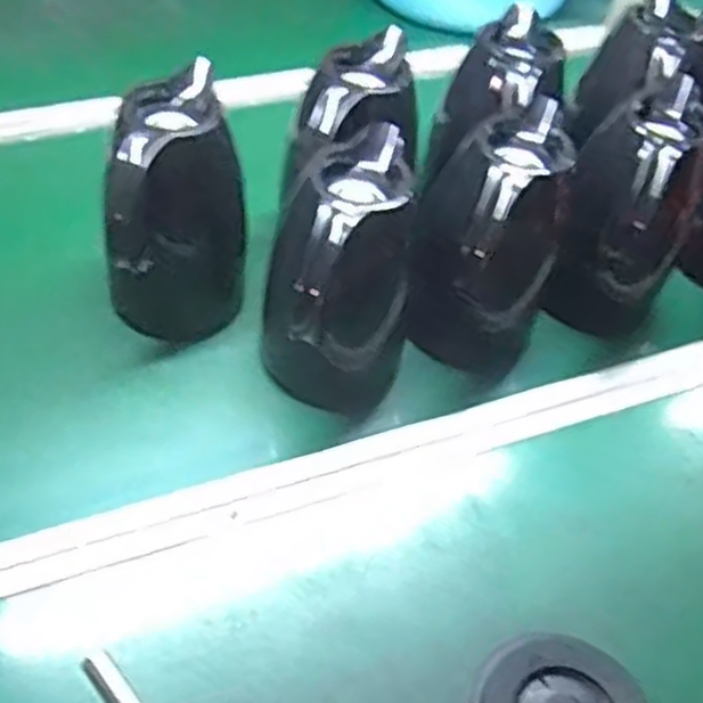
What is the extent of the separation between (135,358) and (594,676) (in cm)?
46.6

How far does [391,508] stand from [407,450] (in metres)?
0.05

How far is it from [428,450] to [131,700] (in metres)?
0.33

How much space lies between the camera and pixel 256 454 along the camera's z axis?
729mm

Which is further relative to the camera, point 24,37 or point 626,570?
point 24,37

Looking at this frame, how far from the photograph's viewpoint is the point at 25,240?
84.1 cm

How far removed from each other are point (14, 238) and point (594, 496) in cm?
60.4

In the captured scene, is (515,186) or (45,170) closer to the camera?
(515,186)

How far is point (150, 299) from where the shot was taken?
0.77 m

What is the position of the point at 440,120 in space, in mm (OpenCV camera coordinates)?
(83, -216, 831)

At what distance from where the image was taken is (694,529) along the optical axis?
27.88 inches

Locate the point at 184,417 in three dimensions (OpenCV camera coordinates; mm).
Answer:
(-149, 59, 738)

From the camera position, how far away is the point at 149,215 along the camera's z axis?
0.66 meters

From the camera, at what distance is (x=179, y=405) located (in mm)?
740

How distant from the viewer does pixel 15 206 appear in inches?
34.10

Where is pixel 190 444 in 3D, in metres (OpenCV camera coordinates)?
(-0.142, 0.083, 0.731)

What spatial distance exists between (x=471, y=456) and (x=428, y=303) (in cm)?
13.3

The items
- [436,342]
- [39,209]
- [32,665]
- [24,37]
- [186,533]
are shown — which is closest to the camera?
[32,665]

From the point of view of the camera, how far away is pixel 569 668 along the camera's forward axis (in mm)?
543

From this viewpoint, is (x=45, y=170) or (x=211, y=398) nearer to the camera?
(x=211, y=398)

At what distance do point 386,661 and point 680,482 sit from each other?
32.1 cm

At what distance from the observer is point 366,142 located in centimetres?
66.0

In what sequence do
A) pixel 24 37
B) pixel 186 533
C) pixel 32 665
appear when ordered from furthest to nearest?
pixel 24 37
pixel 186 533
pixel 32 665
